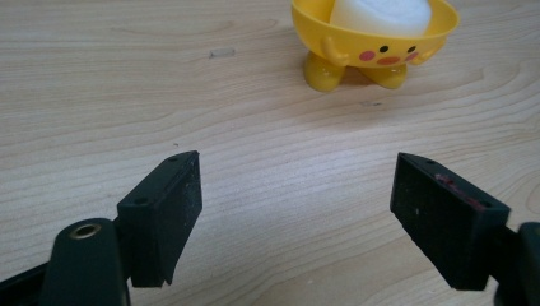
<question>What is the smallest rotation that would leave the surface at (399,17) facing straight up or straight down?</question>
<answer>about 25°</answer>
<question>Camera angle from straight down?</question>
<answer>about 33°</answer>
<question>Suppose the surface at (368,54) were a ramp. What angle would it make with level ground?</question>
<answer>about 79°</answer>
